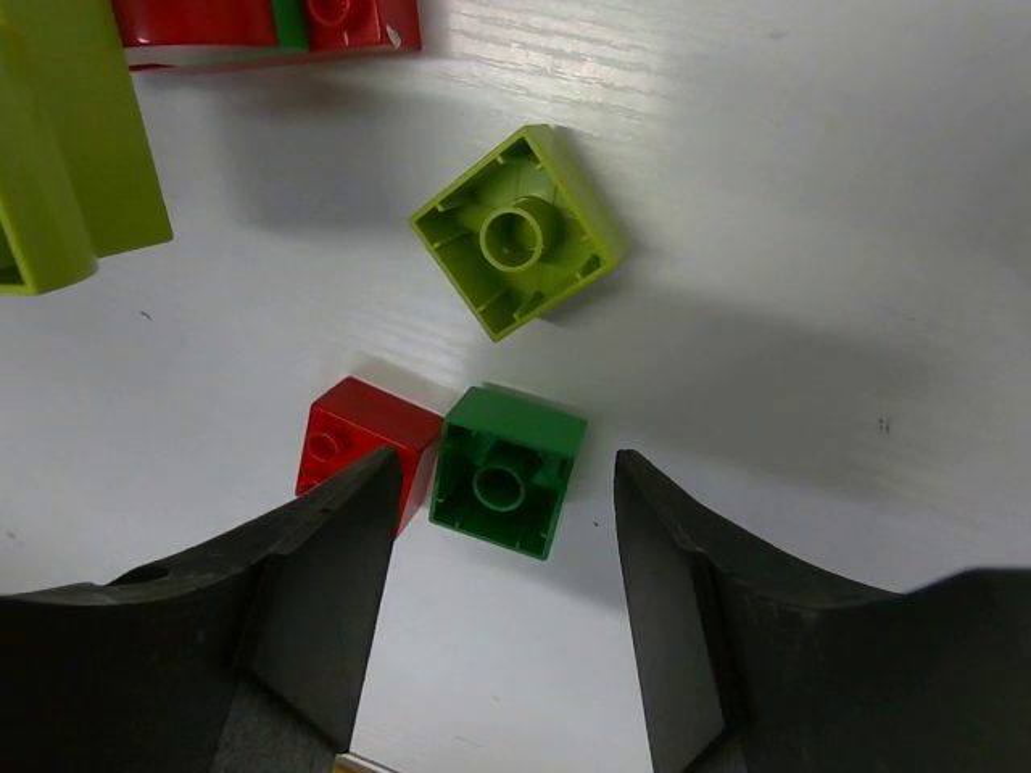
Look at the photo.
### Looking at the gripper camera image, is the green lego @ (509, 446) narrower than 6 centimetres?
Yep

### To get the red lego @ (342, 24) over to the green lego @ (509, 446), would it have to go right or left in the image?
right

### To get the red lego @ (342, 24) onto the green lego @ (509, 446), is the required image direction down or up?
down

